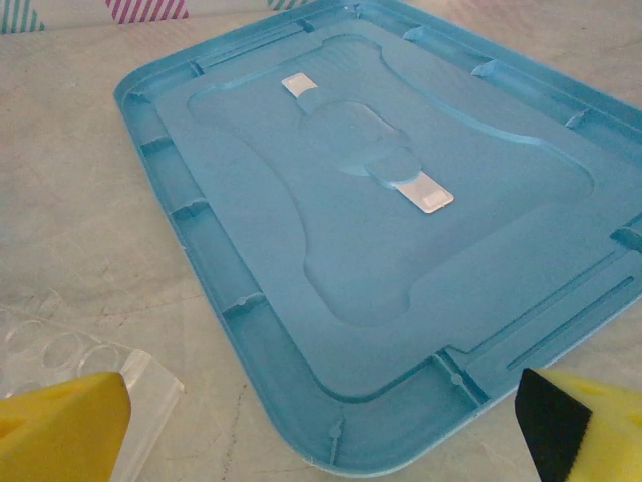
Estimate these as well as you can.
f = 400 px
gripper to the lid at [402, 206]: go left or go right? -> Right
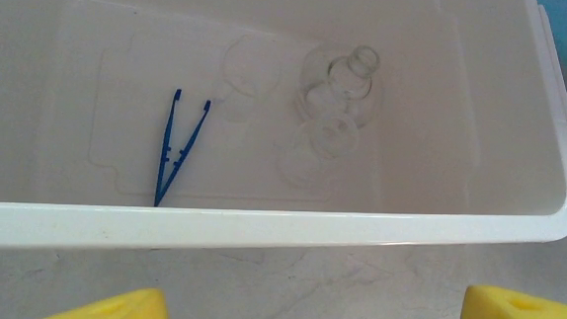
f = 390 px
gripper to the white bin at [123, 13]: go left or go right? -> Left
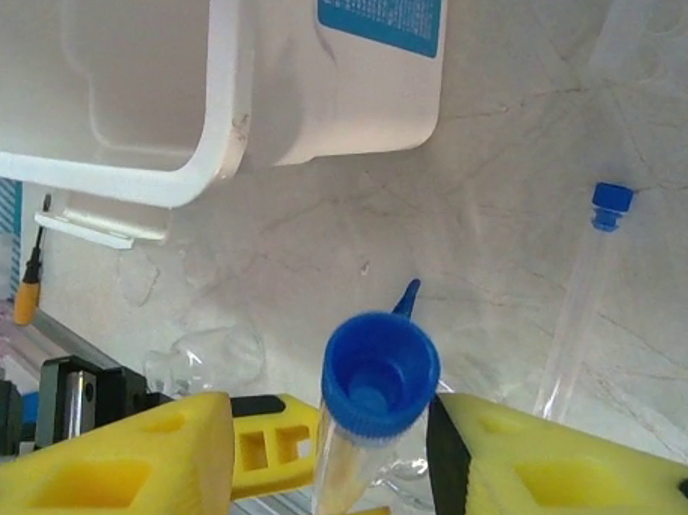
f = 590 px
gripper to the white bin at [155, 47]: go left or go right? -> Left
